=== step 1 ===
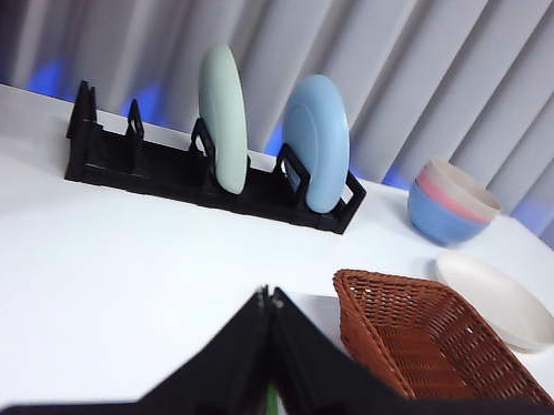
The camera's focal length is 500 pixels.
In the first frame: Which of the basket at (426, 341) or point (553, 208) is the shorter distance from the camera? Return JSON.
{"answer": "basket at (426, 341)"}
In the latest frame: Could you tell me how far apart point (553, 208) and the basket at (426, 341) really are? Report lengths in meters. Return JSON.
{"answer_m": 0.856}
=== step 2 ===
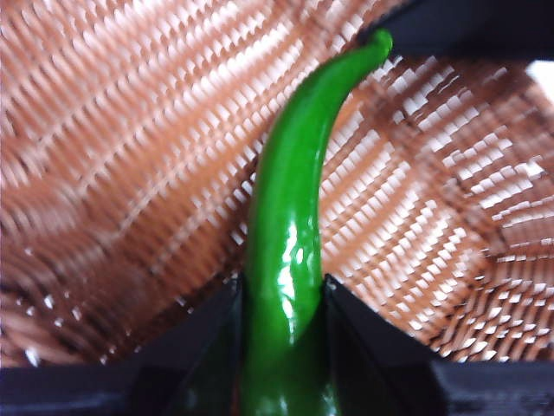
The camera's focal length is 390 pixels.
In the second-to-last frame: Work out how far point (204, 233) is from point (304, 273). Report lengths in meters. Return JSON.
{"answer_m": 0.136}
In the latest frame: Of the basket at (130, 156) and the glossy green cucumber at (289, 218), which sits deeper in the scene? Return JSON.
{"answer": "basket"}
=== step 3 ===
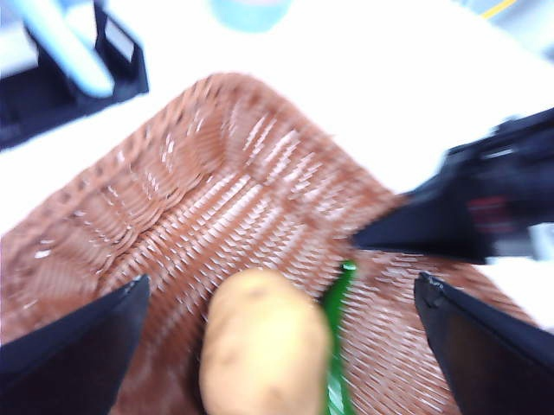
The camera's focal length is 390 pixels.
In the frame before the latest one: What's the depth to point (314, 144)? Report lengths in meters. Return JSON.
{"answer_m": 0.138}
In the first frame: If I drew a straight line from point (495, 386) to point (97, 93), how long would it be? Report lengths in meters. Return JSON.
{"answer_m": 0.653}
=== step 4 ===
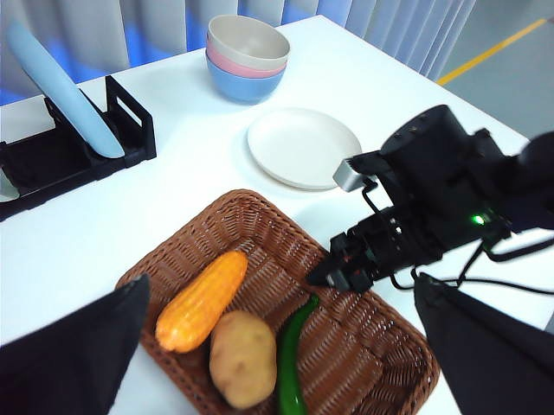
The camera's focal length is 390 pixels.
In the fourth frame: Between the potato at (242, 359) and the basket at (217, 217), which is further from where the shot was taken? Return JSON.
{"answer": "basket"}
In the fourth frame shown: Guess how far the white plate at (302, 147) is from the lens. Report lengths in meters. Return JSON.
{"answer_m": 0.690}
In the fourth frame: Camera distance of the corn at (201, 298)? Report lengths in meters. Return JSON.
{"answer_m": 0.410}
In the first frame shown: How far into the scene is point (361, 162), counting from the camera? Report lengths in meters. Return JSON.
{"answer_m": 1.030}
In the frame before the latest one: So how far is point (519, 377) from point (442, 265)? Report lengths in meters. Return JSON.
{"answer_m": 0.213}
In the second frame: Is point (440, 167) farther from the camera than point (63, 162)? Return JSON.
{"answer": true}
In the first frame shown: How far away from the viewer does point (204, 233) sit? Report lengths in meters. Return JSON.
{"answer_m": 0.608}
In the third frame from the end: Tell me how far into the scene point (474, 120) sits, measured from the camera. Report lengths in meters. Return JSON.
{"answer_m": 0.187}
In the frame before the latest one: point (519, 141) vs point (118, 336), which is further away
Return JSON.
{"answer": "point (519, 141)"}
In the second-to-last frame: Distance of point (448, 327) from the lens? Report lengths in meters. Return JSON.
{"answer_m": 0.105}
